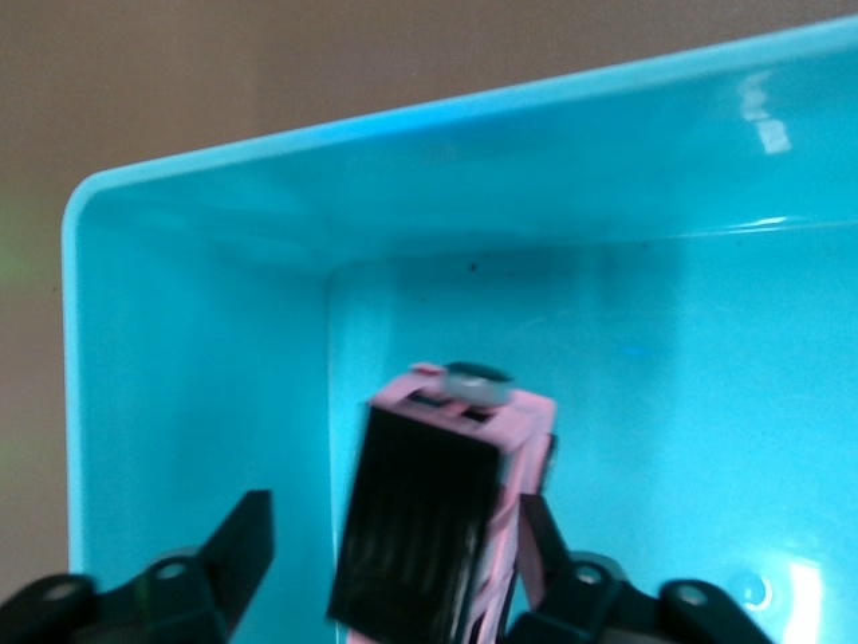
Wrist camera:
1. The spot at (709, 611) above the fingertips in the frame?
No.
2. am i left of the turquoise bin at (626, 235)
Yes.
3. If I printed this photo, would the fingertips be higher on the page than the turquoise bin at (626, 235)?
No.
